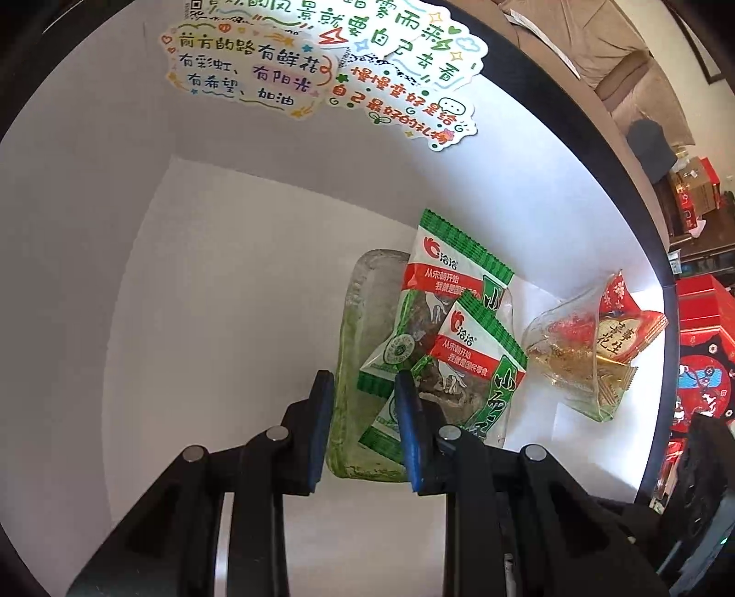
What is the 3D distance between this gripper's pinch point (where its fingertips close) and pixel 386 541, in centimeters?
11.1

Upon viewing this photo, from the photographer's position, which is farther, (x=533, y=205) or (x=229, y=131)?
(x=533, y=205)

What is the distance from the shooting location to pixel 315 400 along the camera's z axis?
0.295 feet

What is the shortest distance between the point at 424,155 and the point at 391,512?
0.20 meters

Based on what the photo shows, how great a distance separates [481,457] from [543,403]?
0.17 m

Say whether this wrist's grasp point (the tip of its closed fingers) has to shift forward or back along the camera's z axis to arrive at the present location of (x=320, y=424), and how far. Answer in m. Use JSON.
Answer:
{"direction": "back", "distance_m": 0.047}

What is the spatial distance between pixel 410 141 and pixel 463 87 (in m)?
0.04

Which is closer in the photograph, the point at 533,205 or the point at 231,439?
the point at 231,439

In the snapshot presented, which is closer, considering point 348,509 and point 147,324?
point 147,324

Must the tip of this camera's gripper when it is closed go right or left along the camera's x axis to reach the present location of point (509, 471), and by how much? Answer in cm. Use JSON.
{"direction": "right", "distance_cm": 3.9}

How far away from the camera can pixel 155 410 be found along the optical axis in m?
0.10

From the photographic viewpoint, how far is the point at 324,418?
88mm

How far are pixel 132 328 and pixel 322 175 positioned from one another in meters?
0.12

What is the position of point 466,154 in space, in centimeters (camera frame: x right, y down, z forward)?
(4.9, -7.5, 11.8)

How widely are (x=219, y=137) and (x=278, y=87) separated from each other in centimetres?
4.3

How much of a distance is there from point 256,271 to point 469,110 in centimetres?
12.0

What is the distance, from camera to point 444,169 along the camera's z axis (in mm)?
131

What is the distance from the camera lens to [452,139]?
11.2 centimetres

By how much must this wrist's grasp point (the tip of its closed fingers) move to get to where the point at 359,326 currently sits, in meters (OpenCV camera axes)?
(-0.003, -0.026, 0.001)

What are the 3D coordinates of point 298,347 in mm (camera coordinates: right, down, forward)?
(-32, 18, 129)

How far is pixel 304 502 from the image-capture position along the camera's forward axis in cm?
12.0

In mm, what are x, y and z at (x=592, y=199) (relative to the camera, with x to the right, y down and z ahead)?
(126, -60, 112)

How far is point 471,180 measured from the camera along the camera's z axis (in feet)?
0.44

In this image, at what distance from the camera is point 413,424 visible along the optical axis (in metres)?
0.08

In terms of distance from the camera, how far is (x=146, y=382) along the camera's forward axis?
0.10 metres
